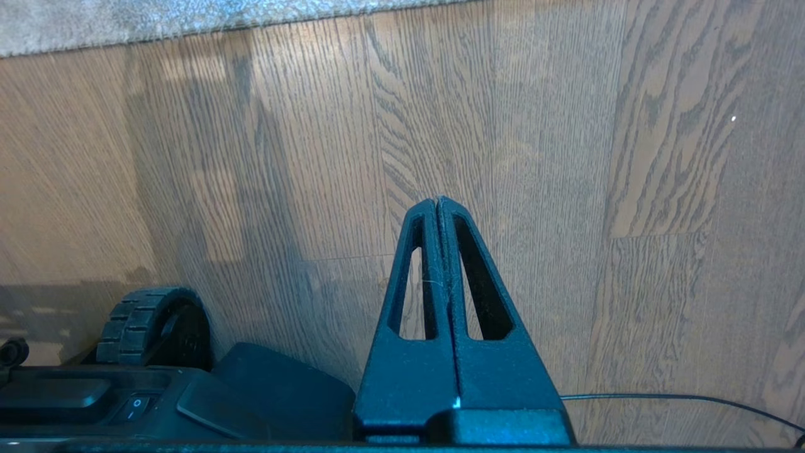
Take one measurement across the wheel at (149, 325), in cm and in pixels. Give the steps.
True size ≈ 12.8 cm
Opposite edges: (106, 323), (209, 329)
Size in pixels = √((209 - 106)² + (329 - 323)²) = 103 px
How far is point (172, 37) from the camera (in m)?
0.41
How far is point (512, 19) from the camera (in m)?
0.39
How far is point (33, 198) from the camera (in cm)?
49.9
